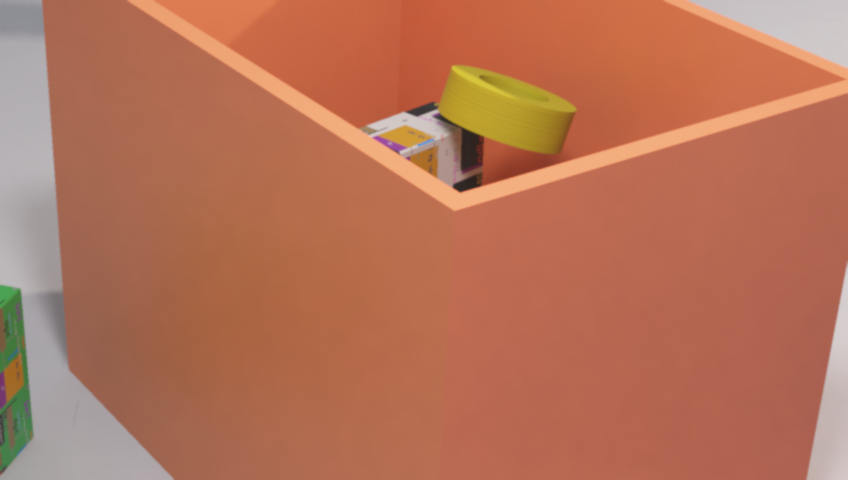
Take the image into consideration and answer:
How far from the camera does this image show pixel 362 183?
21.07 inches

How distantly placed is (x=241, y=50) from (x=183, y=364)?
17.1 cm

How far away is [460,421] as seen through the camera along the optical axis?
0.537 m

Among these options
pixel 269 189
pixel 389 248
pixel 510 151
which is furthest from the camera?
pixel 510 151

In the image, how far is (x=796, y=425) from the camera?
26.22 inches

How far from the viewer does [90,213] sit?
734mm

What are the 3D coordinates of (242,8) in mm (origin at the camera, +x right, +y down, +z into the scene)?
(-87, -110, 772)

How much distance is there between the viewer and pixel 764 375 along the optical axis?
0.636m

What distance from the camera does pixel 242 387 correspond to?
2.131 ft

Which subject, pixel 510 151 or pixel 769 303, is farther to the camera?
pixel 510 151

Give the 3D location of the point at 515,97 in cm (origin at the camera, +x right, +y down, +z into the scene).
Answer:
(3.8, -5.9, 67.2)

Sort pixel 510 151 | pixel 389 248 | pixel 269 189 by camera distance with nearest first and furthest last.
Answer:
pixel 389 248 < pixel 269 189 < pixel 510 151

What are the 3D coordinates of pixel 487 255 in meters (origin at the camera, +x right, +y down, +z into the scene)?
(0.020, 0.005, 0.512)

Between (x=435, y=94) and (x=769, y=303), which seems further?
(x=435, y=94)

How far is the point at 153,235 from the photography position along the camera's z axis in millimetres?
683

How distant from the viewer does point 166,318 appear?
27.32 inches

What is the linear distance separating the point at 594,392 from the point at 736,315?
0.071 metres

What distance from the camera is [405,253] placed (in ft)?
1.721

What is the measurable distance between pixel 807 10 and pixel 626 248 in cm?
83.4

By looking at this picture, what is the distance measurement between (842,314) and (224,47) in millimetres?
431

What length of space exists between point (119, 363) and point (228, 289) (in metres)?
0.136

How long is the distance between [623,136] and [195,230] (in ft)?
0.644
